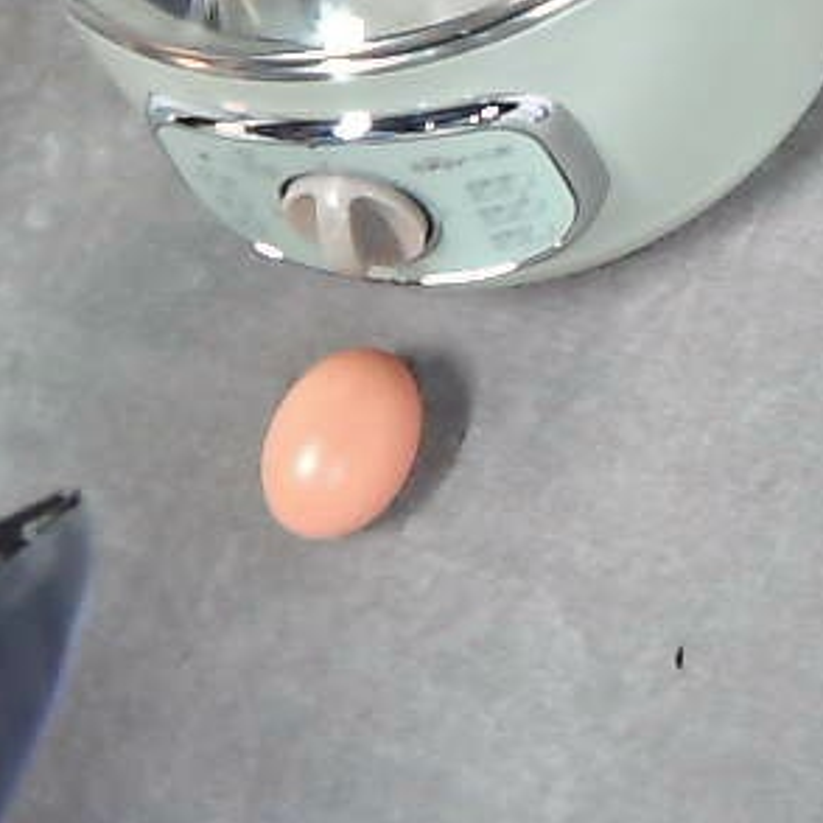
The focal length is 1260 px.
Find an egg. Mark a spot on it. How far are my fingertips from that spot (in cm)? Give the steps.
Where the fingertips would meet: at (550, 528), depth ≈ 13.4 cm
Egg: at (340, 449), depth ≈ 35.9 cm
Ahead = object depth − fingertip depth = 35.9 − 13.4 = 22.5 cm
Right of the fingertips ≈ -6.0 cm
Down from the fingertips ≈ 2.1 cm
Total distance = √(ahead² + right² + down²) = √(22.5² + (-6.0)² + 2.1²) = 23.4 cm
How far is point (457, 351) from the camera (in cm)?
40.2
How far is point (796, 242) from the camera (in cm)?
39.0
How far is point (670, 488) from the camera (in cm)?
36.6
